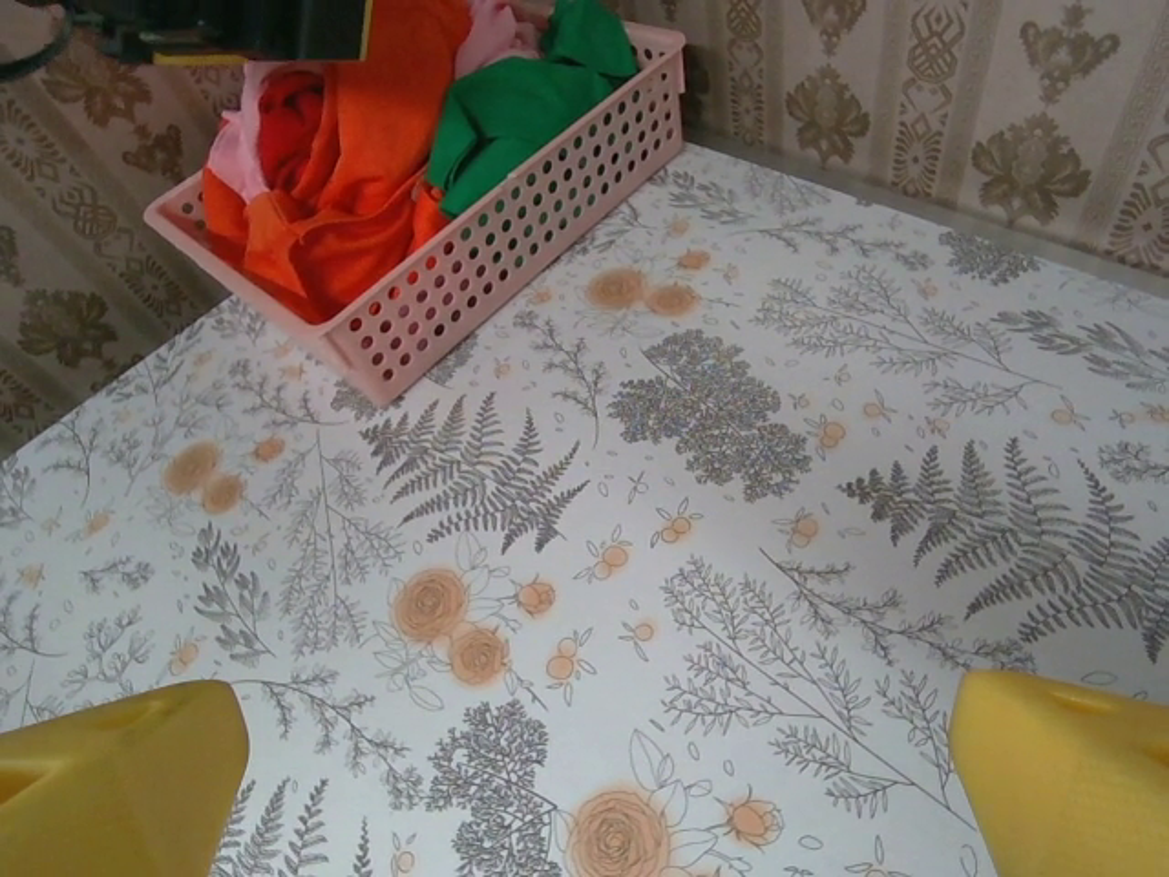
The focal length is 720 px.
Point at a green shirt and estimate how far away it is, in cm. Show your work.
Pixel: (521, 101)
Edges: (491, 64), (551, 139)
Span in the image = √((551 - 491)² + (139 - 64)²) = 96 px
Physical span ≈ 5.9 cm
Distance from the camera = focal length × physical span / span in the image = 720 × 5.9 / 96 = 44.2 cm
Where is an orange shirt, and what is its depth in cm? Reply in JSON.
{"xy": [357, 147], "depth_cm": 42.5}
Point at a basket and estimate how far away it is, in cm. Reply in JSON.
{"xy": [494, 256], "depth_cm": 45.9}
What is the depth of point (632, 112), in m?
0.489
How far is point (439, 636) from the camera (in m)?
0.356
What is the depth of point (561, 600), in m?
0.353
